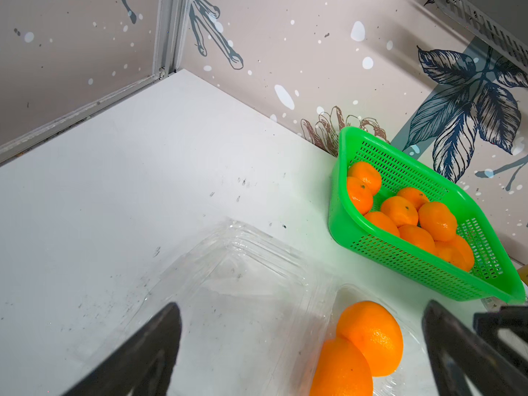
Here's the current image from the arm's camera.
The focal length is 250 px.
Which way is the oranges located at (371, 337) from the fingertips, left or right, and how far in cm? Reply in plain English. Answer: The side-to-side move that centers the gripper on the oranges located at (371, 337) is 7.8 centimeters to the right.
How far to go forward till I'm level with the oranges located at (371, 337) in cm? Reply in plain English. Answer: For the fingertips to be even with the oranges located at (371, 337), the arm must advance 9.9 centimeters.
From the camera's perspective on the wrist, up or down to point at the oranges located at (371, 337)? Reply in plain English. Answer: In the wrist camera frame, the gripper points at the oranges located at (371, 337) by going down.
Should the TCP slide left or right to align with the lid located at (238, 299)? Reply in plain English. Answer: Measured against the claw, the lid located at (238, 299) lies left.
